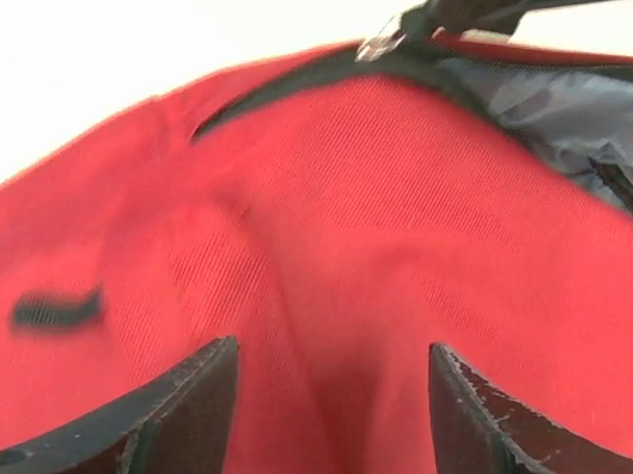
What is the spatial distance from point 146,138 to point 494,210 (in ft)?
0.446

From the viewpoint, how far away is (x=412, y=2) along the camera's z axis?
33.5cm

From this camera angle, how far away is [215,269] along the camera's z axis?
16.5 cm

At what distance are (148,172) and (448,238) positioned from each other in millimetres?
111

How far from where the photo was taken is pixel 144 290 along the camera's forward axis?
169 mm

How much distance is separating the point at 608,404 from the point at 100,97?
0.310 metres

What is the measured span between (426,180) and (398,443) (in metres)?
0.089

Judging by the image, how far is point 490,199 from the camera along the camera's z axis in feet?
0.638

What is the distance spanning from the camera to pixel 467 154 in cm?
19.6

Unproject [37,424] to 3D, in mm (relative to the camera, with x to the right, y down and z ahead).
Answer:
(-93, 63, 187)

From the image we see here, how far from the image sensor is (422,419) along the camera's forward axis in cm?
17.5

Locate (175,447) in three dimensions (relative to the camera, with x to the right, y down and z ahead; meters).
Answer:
(-0.026, 0.039, 0.100)

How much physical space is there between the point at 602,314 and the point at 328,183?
113mm

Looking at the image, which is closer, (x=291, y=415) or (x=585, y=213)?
(x=291, y=415)

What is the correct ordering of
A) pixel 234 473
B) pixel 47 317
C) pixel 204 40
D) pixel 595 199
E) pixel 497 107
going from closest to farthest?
pixel 234 473, pixel 47 317, pixel 595 199, pixel 497 107, pixel 204 40

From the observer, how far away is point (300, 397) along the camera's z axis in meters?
0.166

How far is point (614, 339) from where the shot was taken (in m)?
0.194

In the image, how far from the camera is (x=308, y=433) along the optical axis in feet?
0.544

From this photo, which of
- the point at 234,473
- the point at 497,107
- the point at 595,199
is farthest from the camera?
the point at 497,107

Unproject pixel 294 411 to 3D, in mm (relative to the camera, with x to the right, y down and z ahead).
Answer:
(-7, 53, 166)

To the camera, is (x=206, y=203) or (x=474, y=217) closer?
(x=206, y=203)

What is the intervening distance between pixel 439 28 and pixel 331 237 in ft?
0.254
